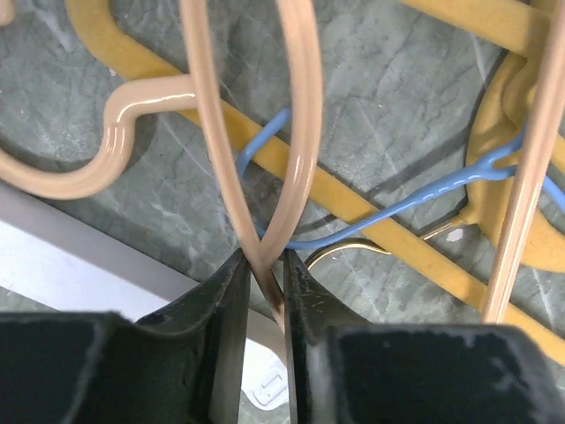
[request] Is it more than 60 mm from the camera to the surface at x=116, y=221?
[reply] Yes.
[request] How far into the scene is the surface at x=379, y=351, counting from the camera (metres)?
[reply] I'd say 0.036 m.
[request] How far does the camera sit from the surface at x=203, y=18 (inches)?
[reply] The surface at x=203, y=18 sits about 3.9 in away.
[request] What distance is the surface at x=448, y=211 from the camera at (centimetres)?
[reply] Maybe 14.7 cm.
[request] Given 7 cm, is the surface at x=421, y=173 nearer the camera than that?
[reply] No.
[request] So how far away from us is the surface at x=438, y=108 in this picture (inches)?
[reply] Around 4.9 in.
